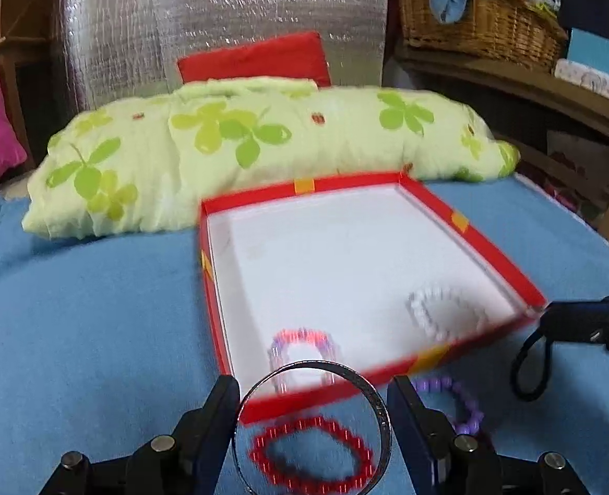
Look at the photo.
> For this image, determine the depth of the spot at (403, 476). Give it in cm.
14.3 cm
> Can you tell me which is farther away, the spot at (248, 41) or the spot at (426, 38)?
The spot at (248, 41)
> From where this photo was taken, how far away is the spot at (46, 226)? Give it in cm.
30.6 cm
> Work out how far the spot at (485, 51) is from the camera's viewpoint. Give it in cm.
56.5 cm
> Is the spot at (323, 174) at less than 70 cm from the camera? Reply YES or NO.
YES
> i need the depth for the spot at (469, 393)
Give it in cm.
18.3 cm
